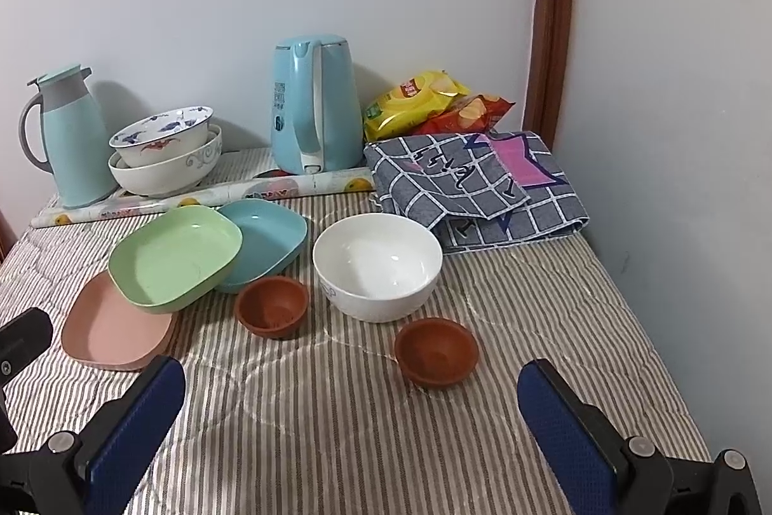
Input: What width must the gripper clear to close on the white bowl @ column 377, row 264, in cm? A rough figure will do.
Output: 12
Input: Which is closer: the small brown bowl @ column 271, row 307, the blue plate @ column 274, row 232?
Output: small brown bowl
